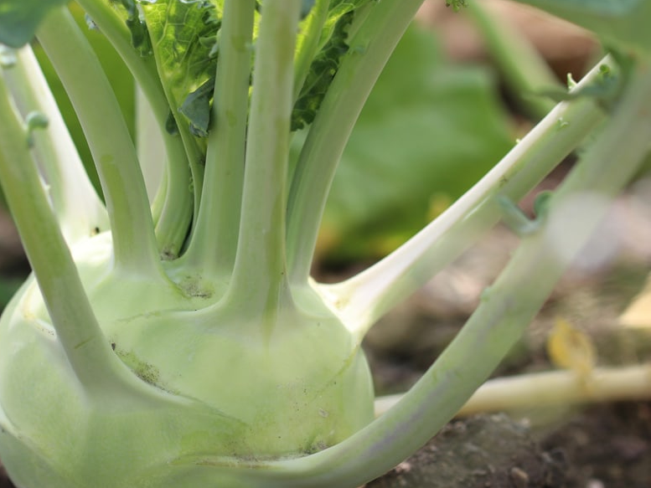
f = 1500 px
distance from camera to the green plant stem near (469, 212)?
Around 32.9 cm.
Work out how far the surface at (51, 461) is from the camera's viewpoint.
Around 31.4 cm.
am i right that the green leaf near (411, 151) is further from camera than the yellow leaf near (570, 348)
Yep.
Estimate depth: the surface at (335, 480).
Around 30.3 cm.
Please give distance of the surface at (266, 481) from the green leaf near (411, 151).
Around 26.1 cm.
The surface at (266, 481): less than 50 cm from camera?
Yep.
